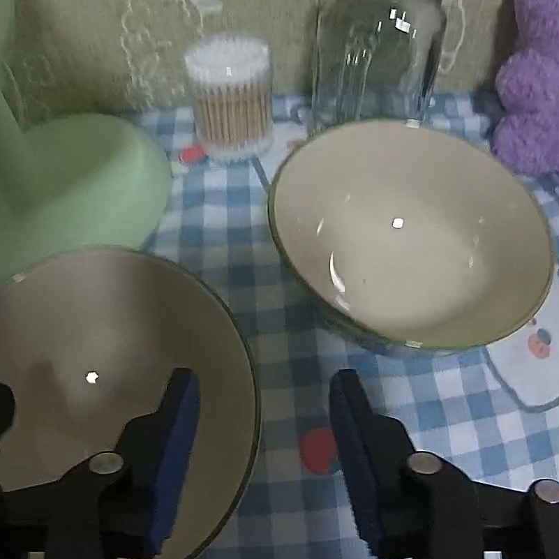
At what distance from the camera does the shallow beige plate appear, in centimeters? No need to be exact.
17 centimetres
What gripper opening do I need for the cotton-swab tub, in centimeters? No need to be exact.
5 centimetres
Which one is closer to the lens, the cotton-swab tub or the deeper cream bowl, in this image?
The deeper cream bowl
